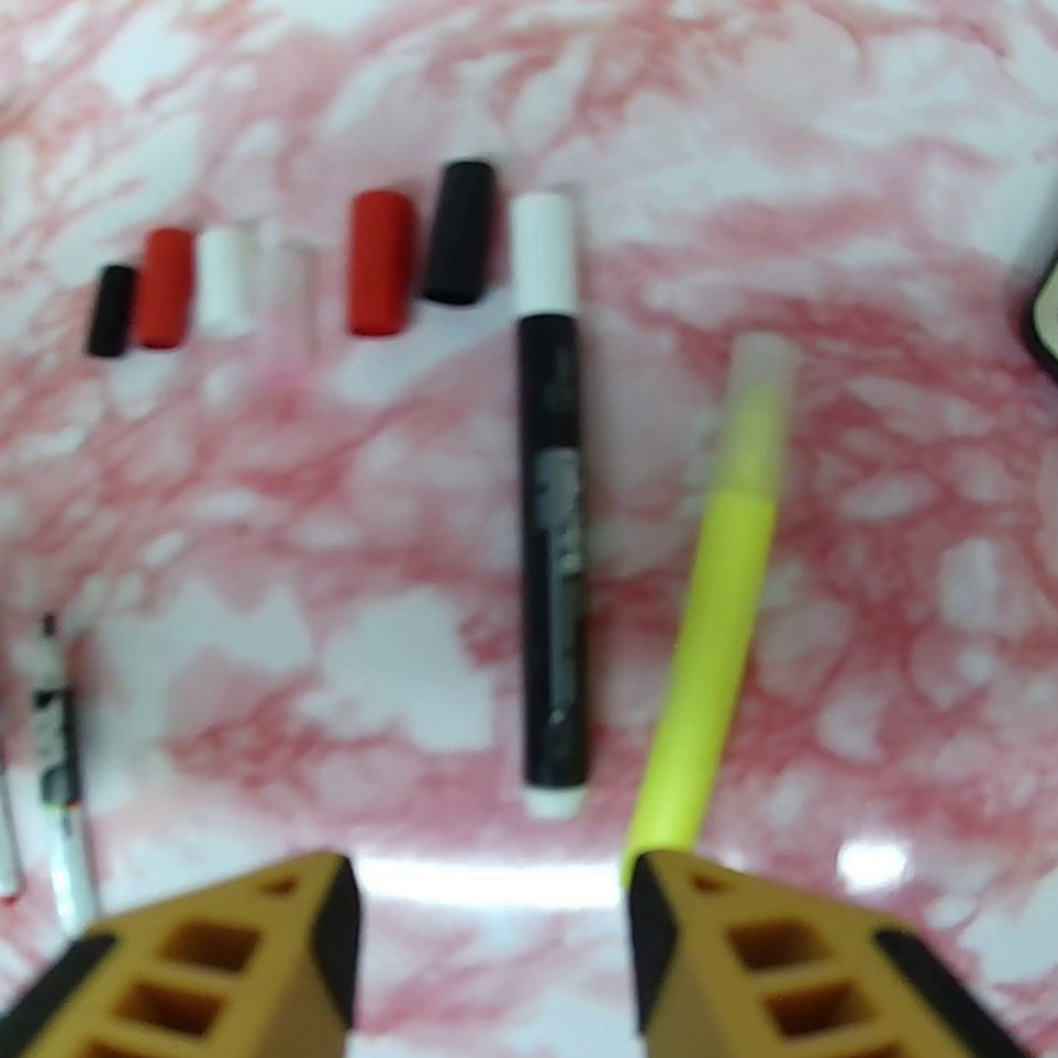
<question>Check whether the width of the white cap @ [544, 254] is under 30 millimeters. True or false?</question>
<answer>True</answer>
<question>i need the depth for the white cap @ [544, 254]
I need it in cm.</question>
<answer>16.1</answer>
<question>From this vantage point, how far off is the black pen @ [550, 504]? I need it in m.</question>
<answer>0.157</answer>
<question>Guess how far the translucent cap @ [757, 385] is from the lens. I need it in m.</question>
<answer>0.147</answer>
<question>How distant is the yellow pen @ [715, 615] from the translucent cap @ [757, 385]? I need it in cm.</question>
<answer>5.0</answer>
